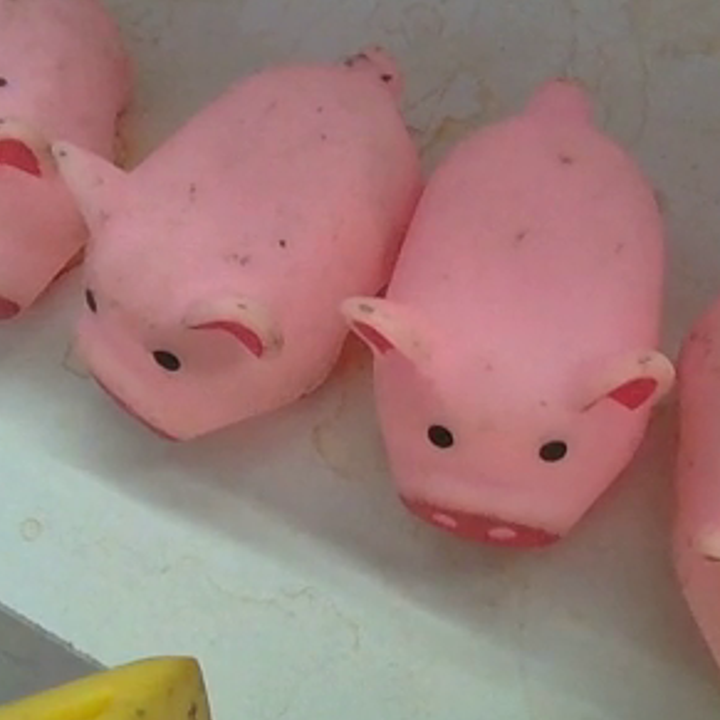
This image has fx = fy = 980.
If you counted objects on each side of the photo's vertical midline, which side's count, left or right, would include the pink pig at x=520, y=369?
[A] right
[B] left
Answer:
A
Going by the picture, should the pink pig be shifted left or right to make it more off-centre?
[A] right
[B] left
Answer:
A
